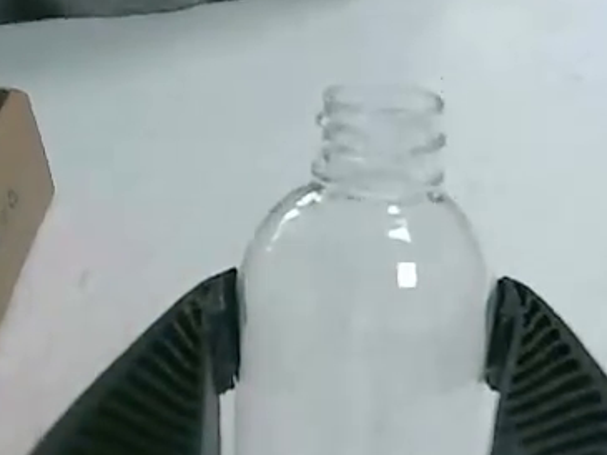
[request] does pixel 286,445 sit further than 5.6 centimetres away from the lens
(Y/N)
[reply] Y
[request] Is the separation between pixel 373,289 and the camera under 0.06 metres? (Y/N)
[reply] N
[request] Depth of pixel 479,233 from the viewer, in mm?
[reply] Approximately 313 millimetres
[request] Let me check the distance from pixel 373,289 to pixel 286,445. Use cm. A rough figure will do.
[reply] Approximately 3 centimetres
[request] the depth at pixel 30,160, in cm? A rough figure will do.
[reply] Approximately 31 centimetres
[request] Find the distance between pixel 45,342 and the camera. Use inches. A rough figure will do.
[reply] Approximately 11 inches
